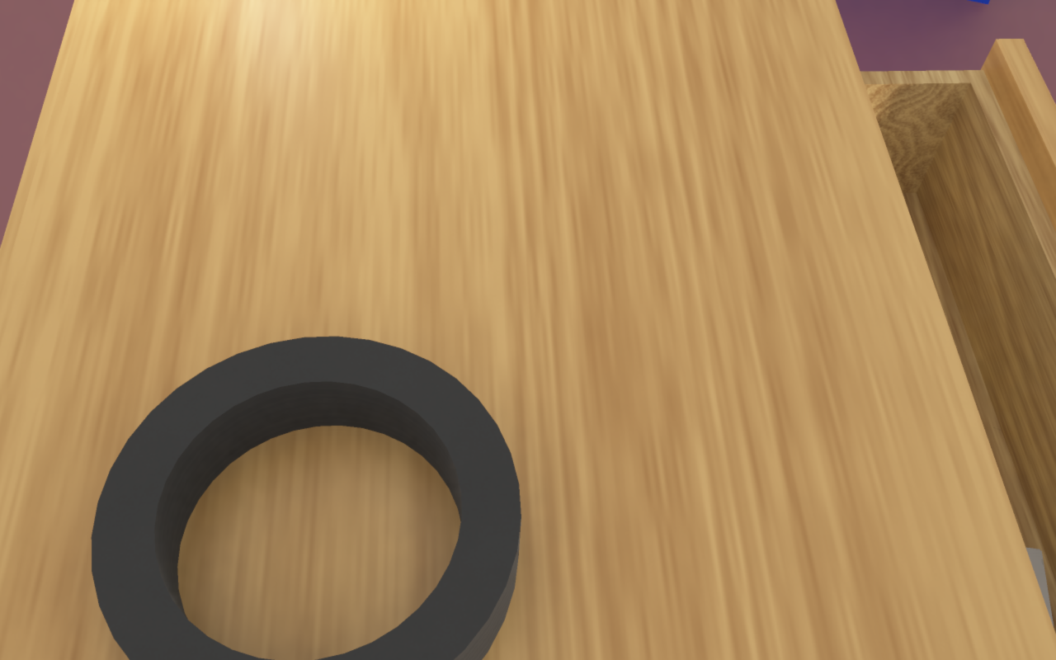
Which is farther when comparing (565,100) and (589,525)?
(565,100)

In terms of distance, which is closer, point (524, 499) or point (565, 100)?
point (524, 499)

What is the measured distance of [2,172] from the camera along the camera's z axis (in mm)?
1799

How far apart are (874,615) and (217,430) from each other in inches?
7.14

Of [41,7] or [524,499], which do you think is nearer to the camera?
[524,499]

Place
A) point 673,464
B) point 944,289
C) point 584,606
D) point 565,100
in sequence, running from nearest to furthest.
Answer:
point 584,606 < point 673,464 < point 565,100 < point 944,289

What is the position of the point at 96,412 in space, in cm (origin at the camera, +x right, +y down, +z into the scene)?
(-12.5, 2.4, 30.4)

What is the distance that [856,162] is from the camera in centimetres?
37.3

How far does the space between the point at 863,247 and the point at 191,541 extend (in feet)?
0.753

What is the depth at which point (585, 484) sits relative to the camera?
0.973 ft

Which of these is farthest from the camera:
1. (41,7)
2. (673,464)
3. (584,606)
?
(41,7)

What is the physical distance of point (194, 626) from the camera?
0.245 m

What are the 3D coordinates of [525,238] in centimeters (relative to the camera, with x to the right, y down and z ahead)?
(-0.1, -3.0, 34.8)

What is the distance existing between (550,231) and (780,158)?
0.090 metres

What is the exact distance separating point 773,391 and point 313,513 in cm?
14.0

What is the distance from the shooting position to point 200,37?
399 mm

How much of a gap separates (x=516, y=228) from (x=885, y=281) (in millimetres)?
122

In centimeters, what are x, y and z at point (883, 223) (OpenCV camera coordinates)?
(12.1, -3.6, 35.7)

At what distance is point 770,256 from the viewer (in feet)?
1.138

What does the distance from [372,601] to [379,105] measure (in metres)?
0.187

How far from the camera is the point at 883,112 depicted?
0.461 m

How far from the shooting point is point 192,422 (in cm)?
27.6

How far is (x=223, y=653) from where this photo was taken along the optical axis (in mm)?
242
